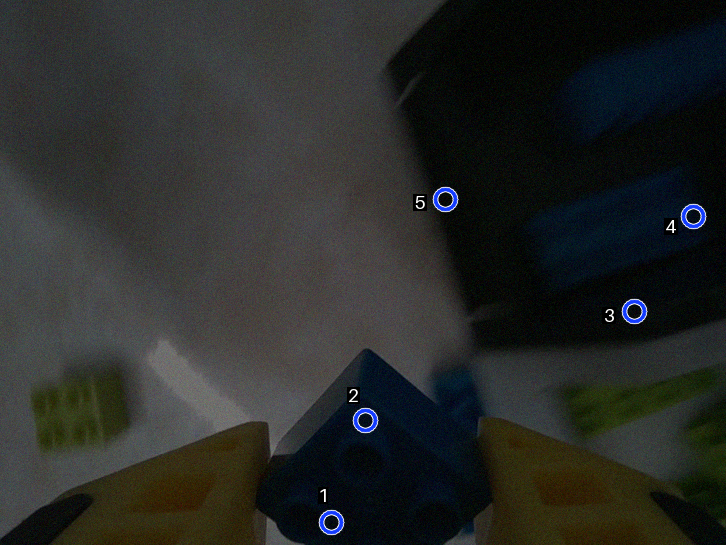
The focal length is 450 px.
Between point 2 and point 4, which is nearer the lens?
point 2
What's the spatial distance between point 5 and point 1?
4.9 inches
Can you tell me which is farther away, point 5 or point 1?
point 5
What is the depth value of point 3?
5.0 inches
